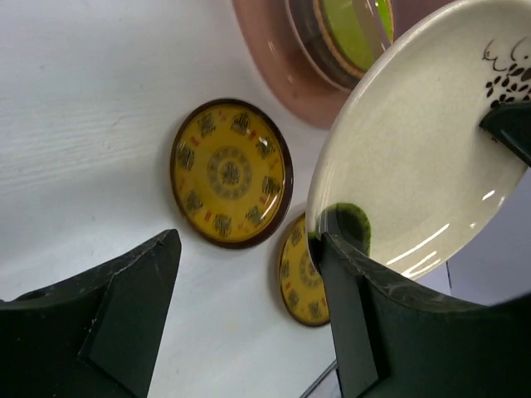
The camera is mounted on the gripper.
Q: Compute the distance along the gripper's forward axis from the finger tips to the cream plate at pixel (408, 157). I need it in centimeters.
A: 4.4 centimetres
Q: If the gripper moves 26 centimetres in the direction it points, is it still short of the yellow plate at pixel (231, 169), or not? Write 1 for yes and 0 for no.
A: 0
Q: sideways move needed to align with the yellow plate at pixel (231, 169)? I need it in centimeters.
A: Left 2.5 centimetres
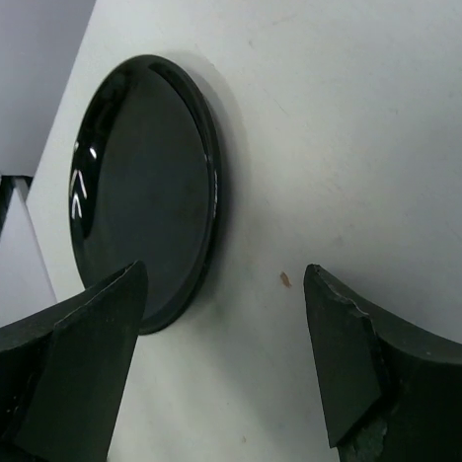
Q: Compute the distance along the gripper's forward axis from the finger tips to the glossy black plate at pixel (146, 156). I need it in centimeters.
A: 8.5 centimetres
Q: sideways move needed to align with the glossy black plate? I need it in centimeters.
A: Left 4.7 centimetres
